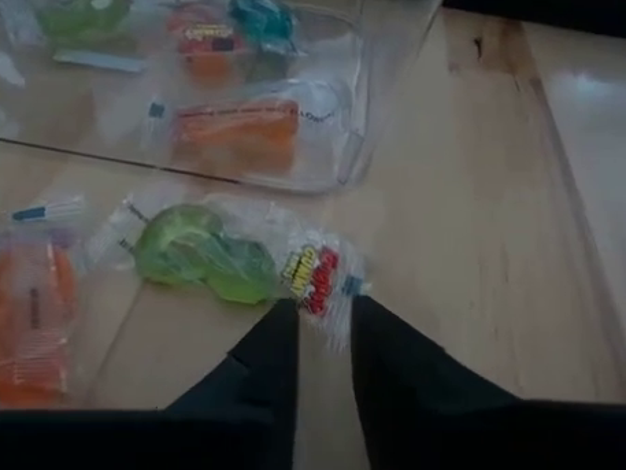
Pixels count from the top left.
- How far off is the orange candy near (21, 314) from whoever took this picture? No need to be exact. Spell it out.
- Four inches
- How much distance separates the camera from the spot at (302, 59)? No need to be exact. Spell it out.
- Eight inches
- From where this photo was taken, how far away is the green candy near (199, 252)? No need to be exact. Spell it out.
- Five inches
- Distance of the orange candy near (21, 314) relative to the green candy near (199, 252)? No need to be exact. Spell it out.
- Two inches
